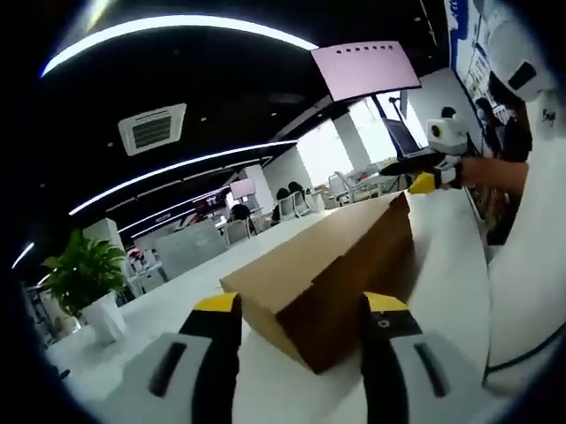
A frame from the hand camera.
Question: Depth reading at the surface at (343,156)? Tell me briefly.
Answer: Approximately 5.12 m.

Question: What distance is the surface at (308,157) from the camera at? Tell me briefly.
Answer: About 5.79 m from the camera.

Question: How far away from the viewer does the surface at (340,108) sit? Answer in a sentence.
Answer: It's 4.53 m away.

Question: How far is the surface at (343,156) from the surface at (340,108)? Tell me briefly.
Answer: Around 1.44 m.

Question: The surface at (174,306) to the surface at (328,168), how far? Tell me briefly.
Answer: Around 5.52 m.

Question: Straight-line distance, the surface at (217,170) to the surface at (379,179)? Tell me briefly.
Answer: About 4.63 m, straight-line.

